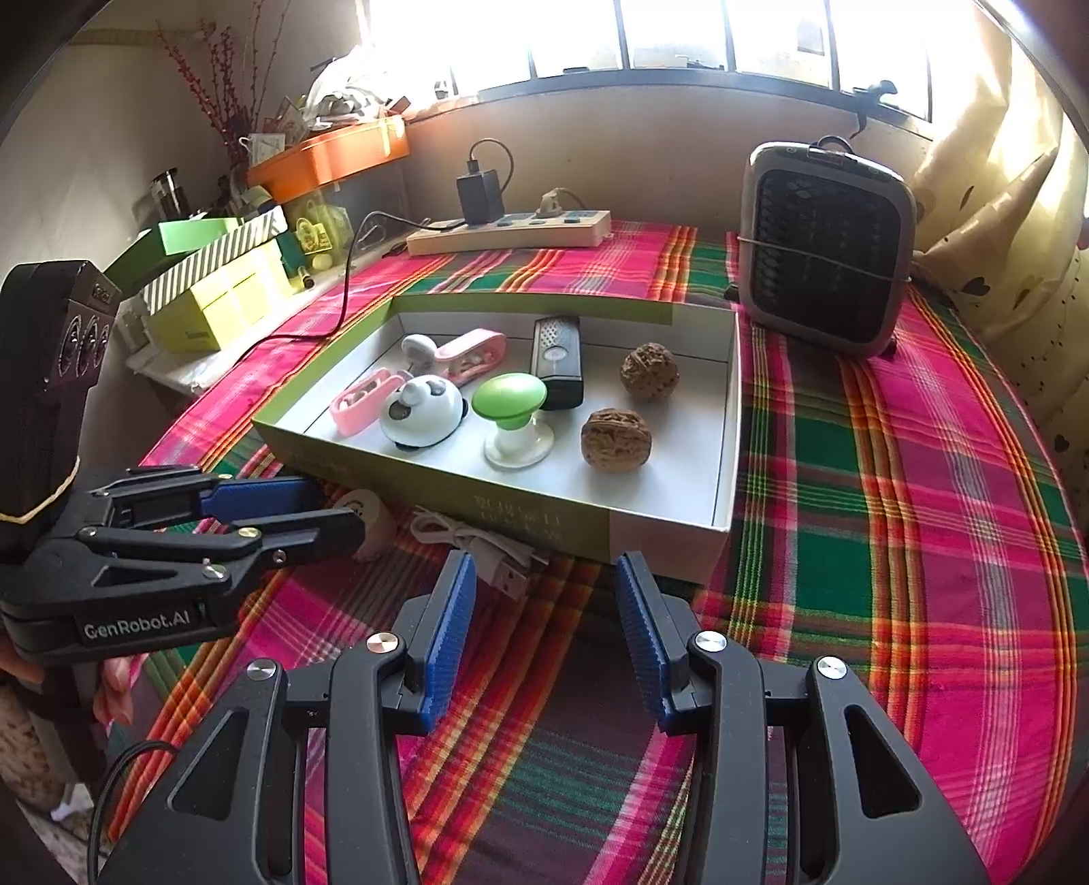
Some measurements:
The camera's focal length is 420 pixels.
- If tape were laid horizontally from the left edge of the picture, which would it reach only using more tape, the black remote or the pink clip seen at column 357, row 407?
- The black remote
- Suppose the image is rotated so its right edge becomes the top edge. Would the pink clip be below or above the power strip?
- Below
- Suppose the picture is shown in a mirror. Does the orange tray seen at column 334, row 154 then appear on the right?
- Yes
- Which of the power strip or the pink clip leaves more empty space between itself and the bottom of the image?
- The power strip
